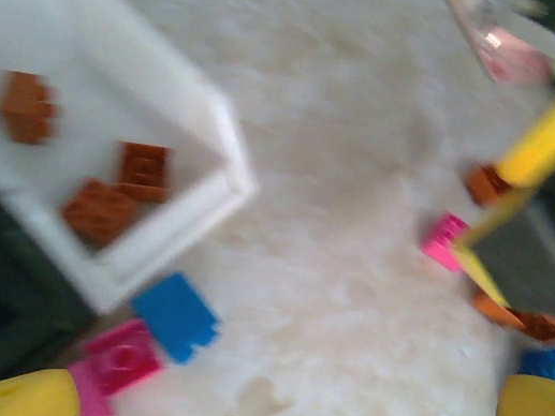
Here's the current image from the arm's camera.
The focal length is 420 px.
If the robot clears objects from left to right in the image, which does it pick first, the blue lego near (179, 321) or the pink lego near (449, 227)?
=> the blue lego
Where should a highlight box go to cover the blue lego near (179, 321), left or right?
=> left
If the photo were mistakenly rotated 180 degrees and then flipped top-to-bottom, which side of centre would the pink lego near (449, 227) be on, left or right?
=> left
